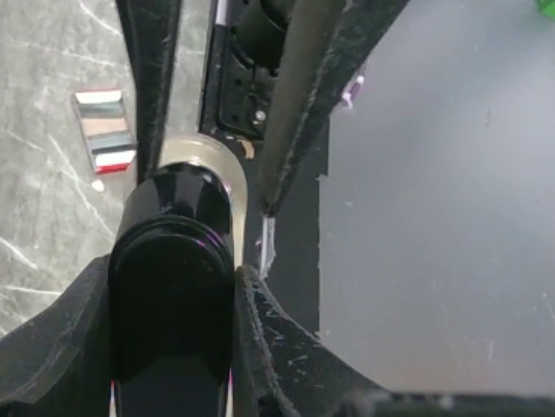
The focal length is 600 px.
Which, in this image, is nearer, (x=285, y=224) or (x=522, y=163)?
(x=285, y=224)

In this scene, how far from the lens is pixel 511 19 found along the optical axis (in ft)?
2.66

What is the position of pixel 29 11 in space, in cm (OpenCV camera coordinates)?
(-20.8, -16.6, 47.8)

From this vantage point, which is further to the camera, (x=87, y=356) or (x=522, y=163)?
(x=522, y=163)

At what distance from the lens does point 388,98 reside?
0.64 meters

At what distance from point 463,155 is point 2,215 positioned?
0.47m

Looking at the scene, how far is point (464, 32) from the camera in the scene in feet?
2.45

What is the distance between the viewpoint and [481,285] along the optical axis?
0.59m

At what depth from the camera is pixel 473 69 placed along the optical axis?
0.73 metres

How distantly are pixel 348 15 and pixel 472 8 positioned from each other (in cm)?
71.8

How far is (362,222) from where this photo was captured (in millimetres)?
548

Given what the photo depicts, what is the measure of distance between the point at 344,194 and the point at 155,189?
1.383 feet

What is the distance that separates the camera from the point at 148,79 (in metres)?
0.13

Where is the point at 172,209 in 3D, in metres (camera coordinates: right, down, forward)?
(-0.023, 0.000, 0.130)

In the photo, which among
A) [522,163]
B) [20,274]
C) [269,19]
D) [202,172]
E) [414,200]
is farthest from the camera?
[522,163]

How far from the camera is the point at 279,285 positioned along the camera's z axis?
1.573ft

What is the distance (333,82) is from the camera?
14.0 centimetres

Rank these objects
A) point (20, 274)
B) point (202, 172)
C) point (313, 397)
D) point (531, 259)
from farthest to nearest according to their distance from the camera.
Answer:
1. point (531, 259)
2. point (20, 274)
3. point (202, 172)
4. point (313, 397)

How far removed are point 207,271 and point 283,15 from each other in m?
0.41

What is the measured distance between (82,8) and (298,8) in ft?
1.32

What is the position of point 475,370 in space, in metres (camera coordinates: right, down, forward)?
(0.171, 0.142, 0.544)

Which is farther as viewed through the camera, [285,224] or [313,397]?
[285,224]

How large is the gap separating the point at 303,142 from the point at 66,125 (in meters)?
0.35
